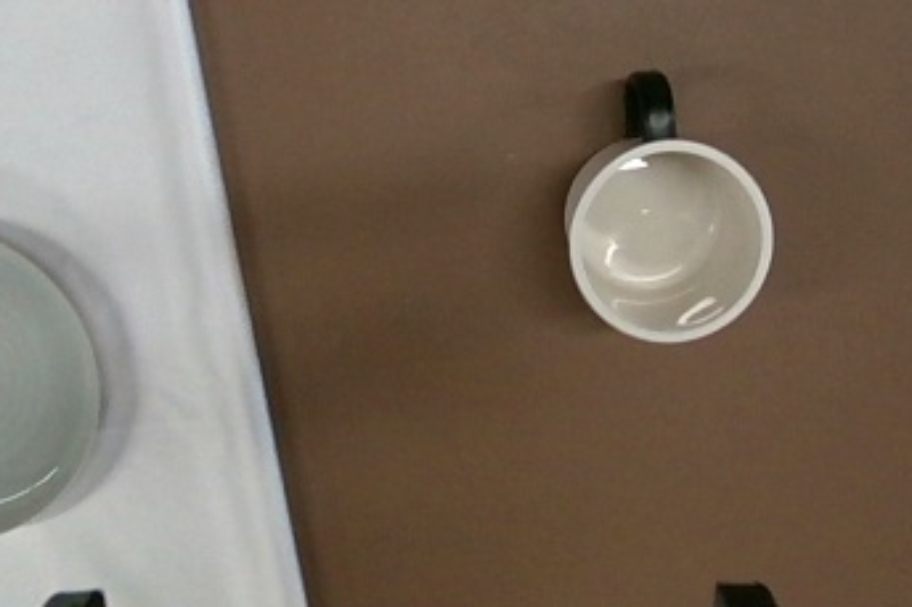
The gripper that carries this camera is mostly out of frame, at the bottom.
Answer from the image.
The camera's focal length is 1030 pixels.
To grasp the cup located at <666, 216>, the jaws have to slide right.
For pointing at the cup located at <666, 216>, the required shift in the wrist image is up.
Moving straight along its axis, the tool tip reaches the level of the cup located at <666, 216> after 15.5 inches.
